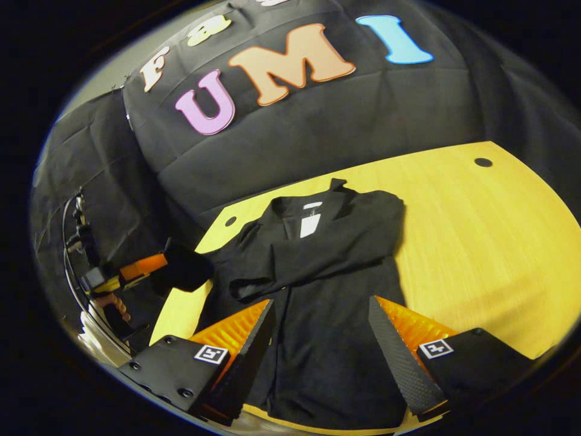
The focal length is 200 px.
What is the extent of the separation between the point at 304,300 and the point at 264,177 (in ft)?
2.093

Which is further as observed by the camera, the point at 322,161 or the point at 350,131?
the point at 322,161

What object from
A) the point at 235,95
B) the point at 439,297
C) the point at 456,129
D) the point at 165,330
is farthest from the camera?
the point at 235,95

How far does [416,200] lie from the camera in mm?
341

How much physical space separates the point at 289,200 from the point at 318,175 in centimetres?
23.9

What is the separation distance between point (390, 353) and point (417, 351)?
0.086 ft

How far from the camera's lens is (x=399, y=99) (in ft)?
1.505

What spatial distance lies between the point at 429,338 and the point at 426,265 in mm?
194

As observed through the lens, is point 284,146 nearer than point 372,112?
No

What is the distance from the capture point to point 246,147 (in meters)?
0.731

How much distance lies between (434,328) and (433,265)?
18.2cm

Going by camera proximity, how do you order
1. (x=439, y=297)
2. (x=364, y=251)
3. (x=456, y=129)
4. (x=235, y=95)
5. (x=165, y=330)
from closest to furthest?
(x=439, y=297), (x=364, y=251), (x=165, y=330), (x=456, y=129), (x=235, y=95)

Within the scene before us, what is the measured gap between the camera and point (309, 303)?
0.871ft

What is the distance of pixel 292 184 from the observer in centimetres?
78.1

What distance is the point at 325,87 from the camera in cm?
50.9

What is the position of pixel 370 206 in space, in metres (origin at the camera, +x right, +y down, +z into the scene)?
(0.153, -0.027, 0.361)

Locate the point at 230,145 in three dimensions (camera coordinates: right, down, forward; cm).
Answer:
(-24.6, -33.7, 73.7)

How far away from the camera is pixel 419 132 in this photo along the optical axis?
0.510m

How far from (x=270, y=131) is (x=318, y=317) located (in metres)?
0.675

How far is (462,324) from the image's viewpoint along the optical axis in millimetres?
125

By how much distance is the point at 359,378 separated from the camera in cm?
13.6

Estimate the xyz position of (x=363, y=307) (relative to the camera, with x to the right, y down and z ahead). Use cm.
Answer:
(8.9, 12.6, 21.3)
